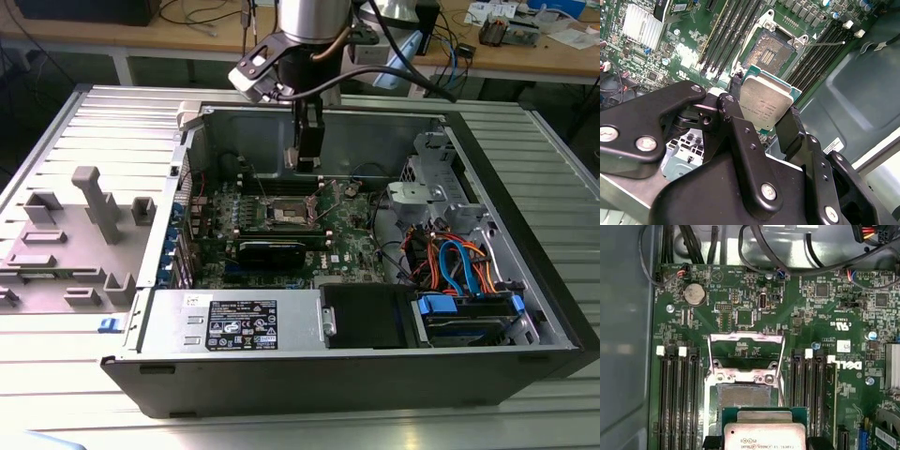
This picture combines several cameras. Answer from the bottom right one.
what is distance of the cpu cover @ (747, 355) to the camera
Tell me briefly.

That's 28.4 cm.

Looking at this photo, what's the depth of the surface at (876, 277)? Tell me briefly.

Roughly 28.6 cm.

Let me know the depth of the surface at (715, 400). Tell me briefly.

It's about 28.2 cm away.

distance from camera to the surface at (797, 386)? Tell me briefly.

The depth is 28.3 cm.

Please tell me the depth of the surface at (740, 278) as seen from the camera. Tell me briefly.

Approximately 28.3 cm.

